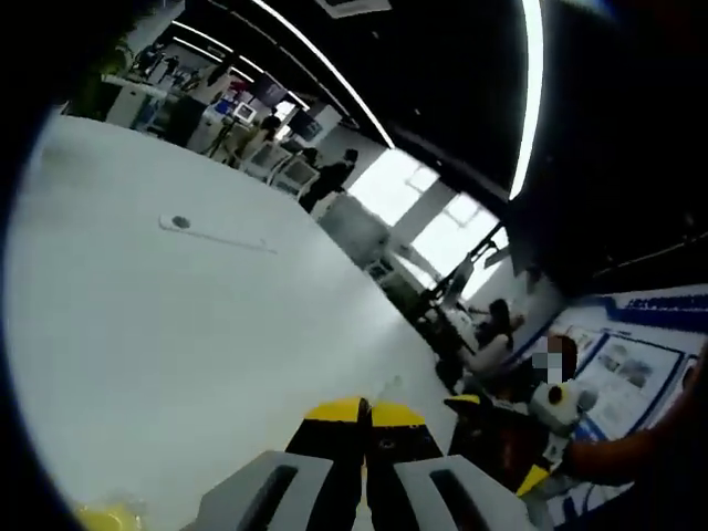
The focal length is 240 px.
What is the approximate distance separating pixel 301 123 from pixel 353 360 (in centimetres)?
361.7

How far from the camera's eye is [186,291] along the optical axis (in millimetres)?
238

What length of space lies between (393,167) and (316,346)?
5.463 meters

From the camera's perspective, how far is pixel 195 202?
1.281ft

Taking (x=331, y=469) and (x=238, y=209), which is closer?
(x=331, y=469)

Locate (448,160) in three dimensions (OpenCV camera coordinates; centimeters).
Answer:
(161.6, -250.2, 390.0)

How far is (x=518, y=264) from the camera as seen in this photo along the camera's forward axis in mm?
1011

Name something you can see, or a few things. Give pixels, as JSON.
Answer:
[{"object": "yellow sample", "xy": [105, 517]}]

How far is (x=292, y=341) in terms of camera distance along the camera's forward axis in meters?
0.332

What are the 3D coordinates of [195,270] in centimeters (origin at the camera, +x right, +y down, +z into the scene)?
(-24.9, -2.7, 27.5)

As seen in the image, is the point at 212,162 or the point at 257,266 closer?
the point at 257,266

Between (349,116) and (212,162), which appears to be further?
(349,116)

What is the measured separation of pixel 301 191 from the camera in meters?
2.924

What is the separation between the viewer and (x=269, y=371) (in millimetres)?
257

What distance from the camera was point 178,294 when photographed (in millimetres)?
224

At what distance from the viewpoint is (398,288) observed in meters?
2.200

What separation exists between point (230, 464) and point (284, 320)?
24.5cm

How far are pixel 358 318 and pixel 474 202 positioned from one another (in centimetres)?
469.4
